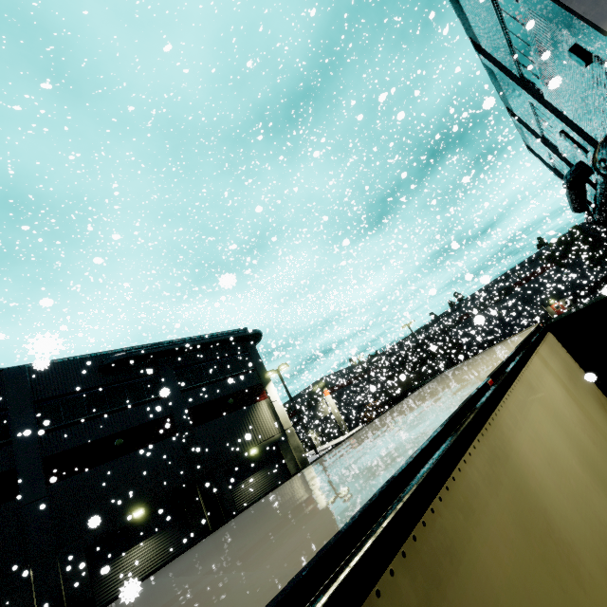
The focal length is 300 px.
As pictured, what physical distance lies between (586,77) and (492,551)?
39.7 ft

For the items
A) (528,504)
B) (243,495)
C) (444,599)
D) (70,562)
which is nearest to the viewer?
(444,599)

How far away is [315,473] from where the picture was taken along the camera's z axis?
11.2 feet

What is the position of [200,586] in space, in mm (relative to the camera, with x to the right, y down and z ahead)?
(-589, 1621, 1738)

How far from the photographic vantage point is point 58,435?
1720cm

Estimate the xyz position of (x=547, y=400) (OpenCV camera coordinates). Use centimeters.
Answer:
(314, 125, 390)

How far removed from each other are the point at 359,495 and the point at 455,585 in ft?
1.89

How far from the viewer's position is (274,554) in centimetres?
160

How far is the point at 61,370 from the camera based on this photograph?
62.5ft

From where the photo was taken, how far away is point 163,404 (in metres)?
21.4

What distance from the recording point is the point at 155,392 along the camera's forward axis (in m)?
21.6

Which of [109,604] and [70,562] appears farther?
[70,562]

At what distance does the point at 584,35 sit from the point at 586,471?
8.56 metres

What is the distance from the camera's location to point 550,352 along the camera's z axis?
5.51 m

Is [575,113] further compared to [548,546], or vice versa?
[575,113]

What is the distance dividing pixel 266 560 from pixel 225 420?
23.7 metres

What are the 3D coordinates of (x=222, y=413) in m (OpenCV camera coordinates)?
(-6.27, 8.48, 23.48)

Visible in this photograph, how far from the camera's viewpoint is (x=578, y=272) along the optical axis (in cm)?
4862

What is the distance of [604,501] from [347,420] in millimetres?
56711

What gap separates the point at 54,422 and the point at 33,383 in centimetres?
267

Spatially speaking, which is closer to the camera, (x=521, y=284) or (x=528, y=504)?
(x=528, y=504)

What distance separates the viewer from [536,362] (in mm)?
4590

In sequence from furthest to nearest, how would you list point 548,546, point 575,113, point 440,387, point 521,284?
point 521,284
point 575,113
point 440,387
point 548,546
